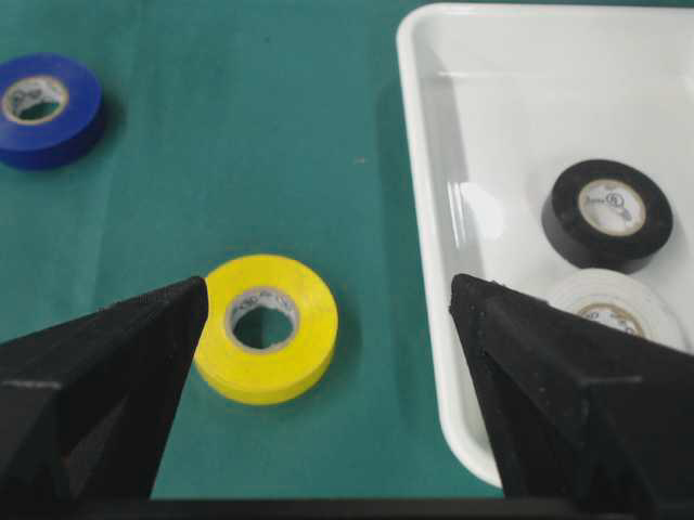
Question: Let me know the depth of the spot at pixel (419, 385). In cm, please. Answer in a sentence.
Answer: Along the camera's viewing axis, the spot at pixel (419, 385) is 34.0 centimeters out.

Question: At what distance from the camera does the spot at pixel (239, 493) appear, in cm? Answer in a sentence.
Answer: The z-distance from the camera to the spot at pixel (239, 493) is 31.0 centimeters.

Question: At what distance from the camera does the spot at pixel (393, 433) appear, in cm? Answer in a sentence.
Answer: Along the camera's viewing axis, the spot at pixel (393, 433) is 32.7 centimeters out.

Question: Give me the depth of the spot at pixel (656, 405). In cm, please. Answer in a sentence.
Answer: From the lens, the spot at pixel (656, 405) is about 8.3 centimeters away.

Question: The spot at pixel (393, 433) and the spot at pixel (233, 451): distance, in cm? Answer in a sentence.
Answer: Measured point to point, the spot at pixel (393, 433) and the spot at pixel (233, 451) are 7.3 centimeters apart.

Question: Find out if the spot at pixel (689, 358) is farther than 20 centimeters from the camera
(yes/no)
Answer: no

